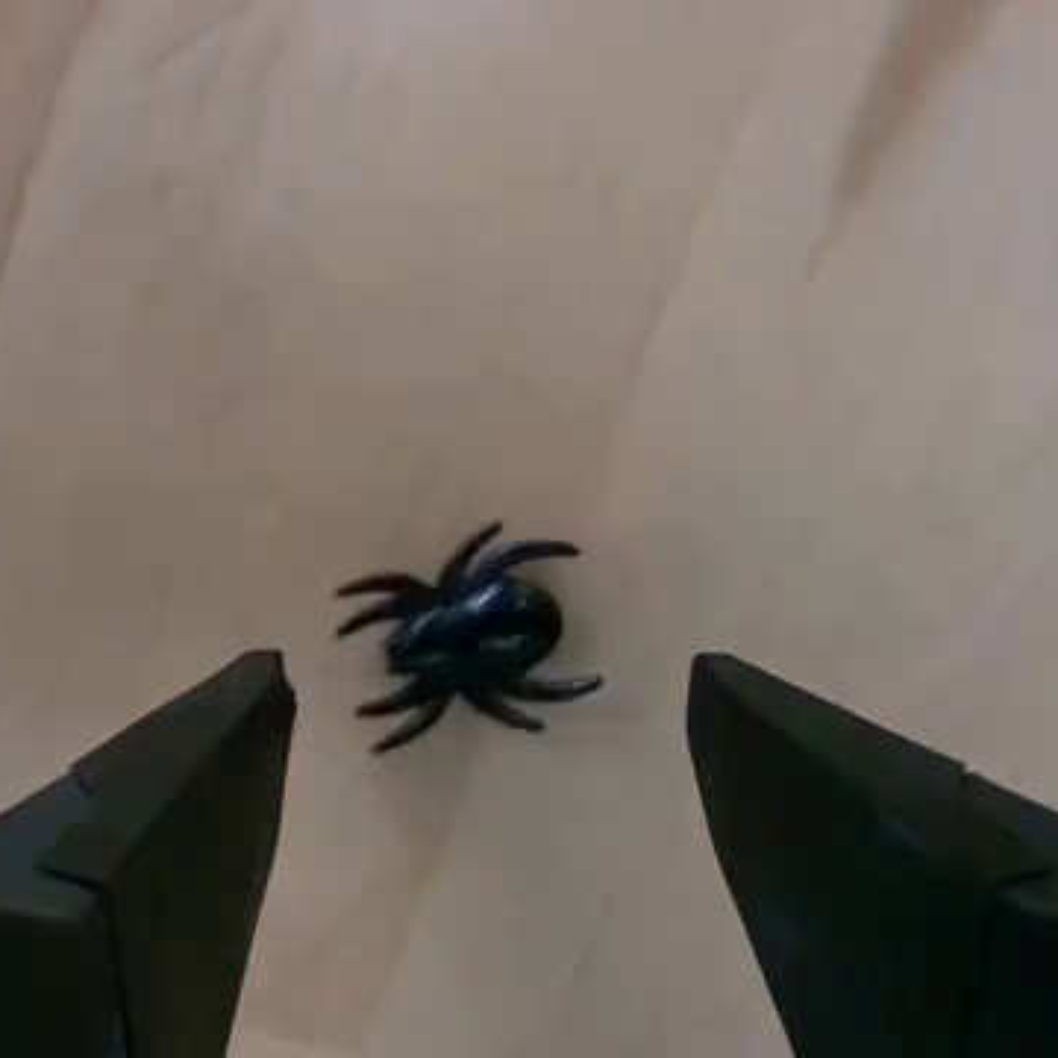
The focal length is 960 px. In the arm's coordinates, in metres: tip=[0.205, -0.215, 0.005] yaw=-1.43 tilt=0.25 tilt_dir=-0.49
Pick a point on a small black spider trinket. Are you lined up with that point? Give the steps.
Small black spider trinket: pixel (468, 633)
Where the gripper would land: (474, 664)
Error right in the picture ≈ 0.000 m
Error up in the picture ≈ 0.004 m
Picture right, in the arm's axes = (cos(yaw), sin(yaw)) = (cos(-1.43), sin(-1.43)) = (0.140, -0.990)
Picture up, in the arm's axes = (-sin(yaw), cos(yaw)) = (0.990, 0.140)
Move = error right * picture right + error up * picture up = 0.000 * (0.140, -0.990) + 0.004 * (0.990, 0.140) = (0.004, 0.001) m
Goal = tip + move = (0.205, -0.215) + (0.004, 0.001) = (0.209, -0.214) m
Length of the move = sqrt(0.004^2 + 0.001^2) = 0.004 m
Lined up (within 0.02 m)? 0.004 < 0.02, so yes
